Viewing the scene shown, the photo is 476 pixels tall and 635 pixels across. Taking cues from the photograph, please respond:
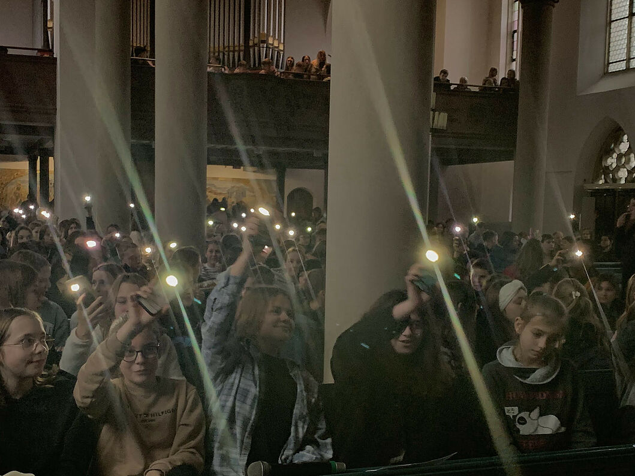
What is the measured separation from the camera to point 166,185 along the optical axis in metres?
9.51

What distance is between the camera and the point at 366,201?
4.73m

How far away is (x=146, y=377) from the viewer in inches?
137

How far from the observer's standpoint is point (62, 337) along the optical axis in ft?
16.7

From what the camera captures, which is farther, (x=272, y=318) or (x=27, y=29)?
(x=27, y=29)

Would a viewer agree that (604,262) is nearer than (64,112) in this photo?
Yes

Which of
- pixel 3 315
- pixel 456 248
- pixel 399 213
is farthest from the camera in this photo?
pixel 456 248

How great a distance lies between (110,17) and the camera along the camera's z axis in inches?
467

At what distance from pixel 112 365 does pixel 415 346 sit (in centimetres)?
124

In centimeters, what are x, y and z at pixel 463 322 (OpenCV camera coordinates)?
(87, 50, 531)

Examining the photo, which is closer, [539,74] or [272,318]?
[272,318]

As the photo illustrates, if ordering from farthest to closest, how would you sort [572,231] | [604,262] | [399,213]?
[572,231]
[604,262]
[399,213]

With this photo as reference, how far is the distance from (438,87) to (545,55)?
9.07 ft

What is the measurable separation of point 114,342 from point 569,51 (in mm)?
19000

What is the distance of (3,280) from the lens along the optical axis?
4.36 metres

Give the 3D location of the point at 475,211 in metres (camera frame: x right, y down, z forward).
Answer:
(4.35, -0.71, 24.93)

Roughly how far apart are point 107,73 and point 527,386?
9.32m

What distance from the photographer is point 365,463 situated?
3.58 m

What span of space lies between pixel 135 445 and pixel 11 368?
58 centimetres

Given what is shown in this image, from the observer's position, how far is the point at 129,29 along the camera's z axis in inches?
466

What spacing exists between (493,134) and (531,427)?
51.9 ft

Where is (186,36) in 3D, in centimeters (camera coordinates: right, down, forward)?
(-135, -208, 944)

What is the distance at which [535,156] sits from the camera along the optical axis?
1553 cm
